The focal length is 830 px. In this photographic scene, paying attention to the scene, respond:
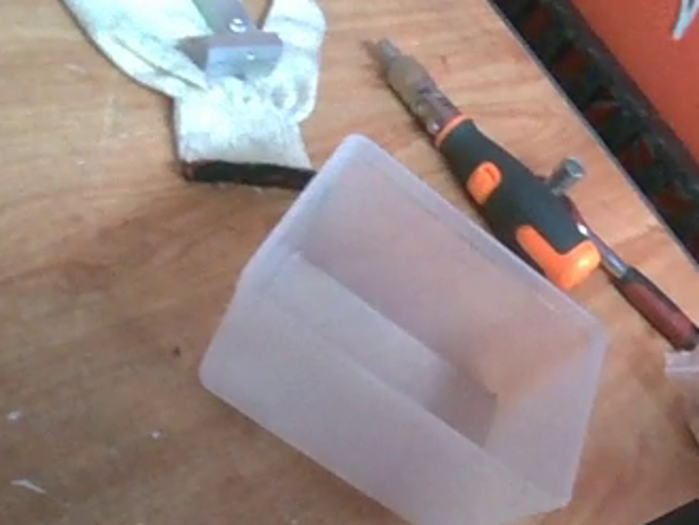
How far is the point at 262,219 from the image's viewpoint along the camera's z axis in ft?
1.333

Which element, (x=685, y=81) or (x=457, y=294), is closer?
(x=457, y=294)

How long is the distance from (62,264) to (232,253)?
2.86 inches

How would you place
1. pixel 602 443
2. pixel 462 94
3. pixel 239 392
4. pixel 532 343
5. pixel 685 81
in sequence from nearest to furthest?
1. pixel 239 392
2. pixel 532 343
3. pixel 602 443
4. pixel 462 94
5. pixel 685 81

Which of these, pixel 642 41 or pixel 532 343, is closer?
pixel 532 343

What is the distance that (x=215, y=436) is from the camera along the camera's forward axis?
32.6 centimetres

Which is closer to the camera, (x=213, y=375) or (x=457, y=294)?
(x=213, y=375)

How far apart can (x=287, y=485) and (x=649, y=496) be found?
0.214 m

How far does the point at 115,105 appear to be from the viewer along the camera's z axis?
403 millimetres

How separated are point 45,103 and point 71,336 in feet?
0.374

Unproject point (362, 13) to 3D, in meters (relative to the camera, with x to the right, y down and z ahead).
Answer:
(0.010, -0.156, 0.554)

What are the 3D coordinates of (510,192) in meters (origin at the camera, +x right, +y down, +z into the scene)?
(0.092, -0.040, 0.474)

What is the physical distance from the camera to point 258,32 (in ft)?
1.478

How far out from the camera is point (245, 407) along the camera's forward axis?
1.092 ft

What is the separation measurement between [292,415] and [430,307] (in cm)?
10.3

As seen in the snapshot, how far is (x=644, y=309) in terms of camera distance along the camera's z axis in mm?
516

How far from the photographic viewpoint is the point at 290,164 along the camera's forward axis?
0.425 metres

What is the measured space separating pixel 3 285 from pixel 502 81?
1.265ft

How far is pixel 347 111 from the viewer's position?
487mm

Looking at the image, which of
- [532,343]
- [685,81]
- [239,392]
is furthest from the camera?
[685,81]

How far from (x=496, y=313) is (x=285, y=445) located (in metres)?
0.116

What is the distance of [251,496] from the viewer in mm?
318

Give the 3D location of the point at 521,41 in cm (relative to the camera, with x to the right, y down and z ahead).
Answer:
(13.2, -16.8, 64.7)
